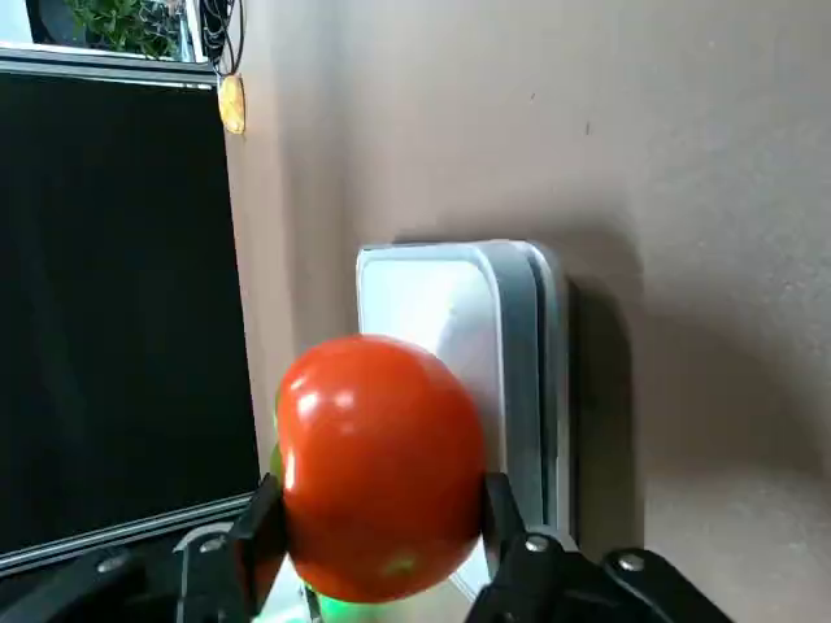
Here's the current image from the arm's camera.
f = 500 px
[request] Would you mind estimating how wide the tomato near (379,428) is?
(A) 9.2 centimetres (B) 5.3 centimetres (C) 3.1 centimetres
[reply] B
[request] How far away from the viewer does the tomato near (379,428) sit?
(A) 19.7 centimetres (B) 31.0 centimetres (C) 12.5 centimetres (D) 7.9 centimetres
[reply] C
